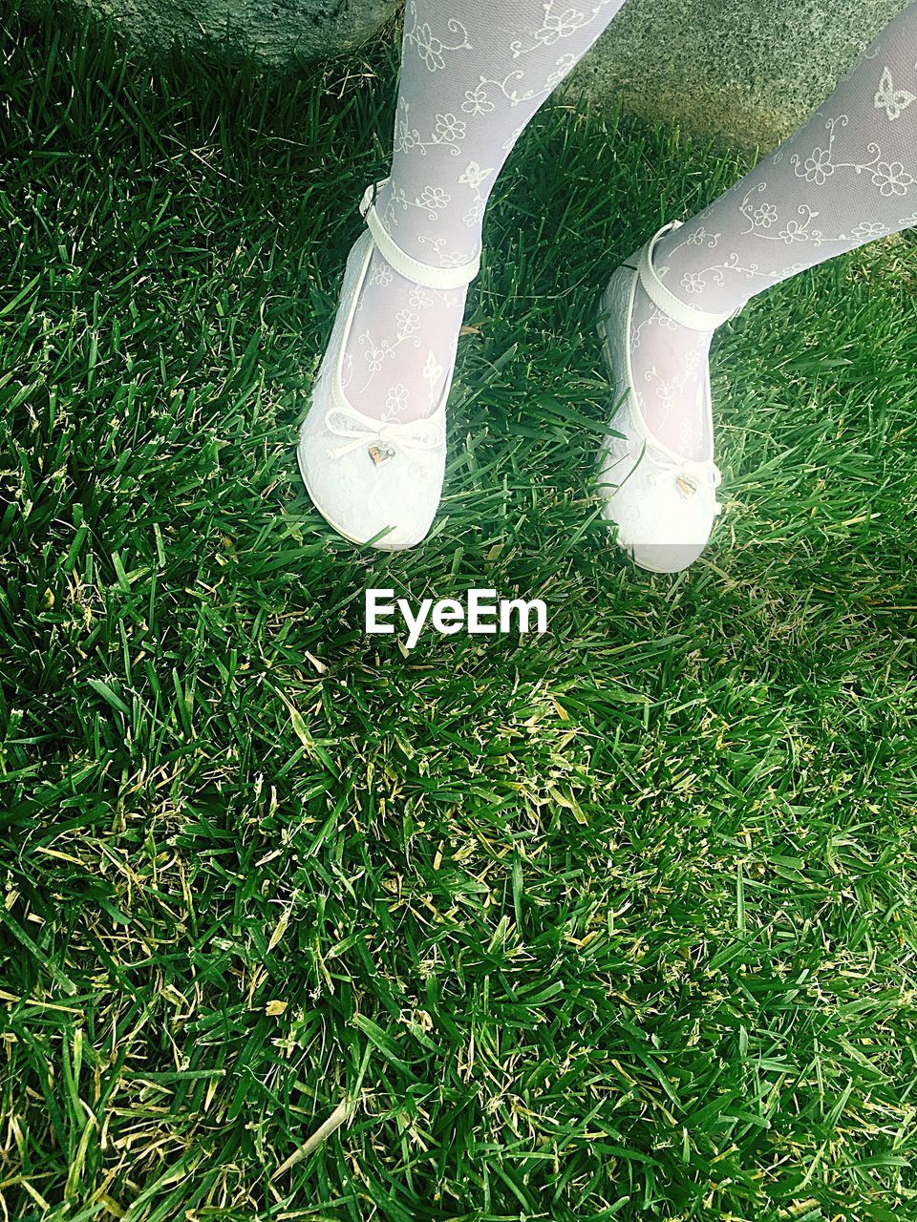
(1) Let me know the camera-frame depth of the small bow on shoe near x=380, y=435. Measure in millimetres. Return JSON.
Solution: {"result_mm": 661}
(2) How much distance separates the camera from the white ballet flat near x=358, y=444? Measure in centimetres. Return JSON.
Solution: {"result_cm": 65.8}
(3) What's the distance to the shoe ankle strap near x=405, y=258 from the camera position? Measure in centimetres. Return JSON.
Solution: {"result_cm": 63.2}
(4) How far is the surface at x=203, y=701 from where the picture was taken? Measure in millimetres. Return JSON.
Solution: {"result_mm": 616}
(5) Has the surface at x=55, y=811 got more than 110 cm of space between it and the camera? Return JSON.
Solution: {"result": false}
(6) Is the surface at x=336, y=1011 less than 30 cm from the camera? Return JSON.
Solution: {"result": false}
